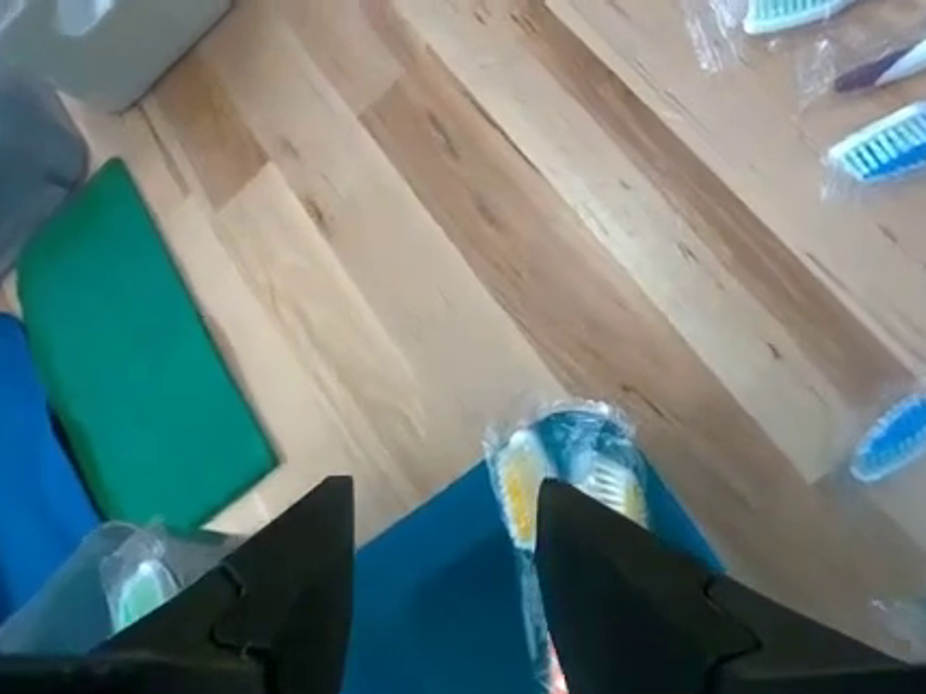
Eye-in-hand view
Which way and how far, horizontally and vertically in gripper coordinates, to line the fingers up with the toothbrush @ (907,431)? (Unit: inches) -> Right 5.7 inches and down 1.1 inches.
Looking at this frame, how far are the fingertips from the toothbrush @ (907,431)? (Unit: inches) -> Around 7.0 inches.
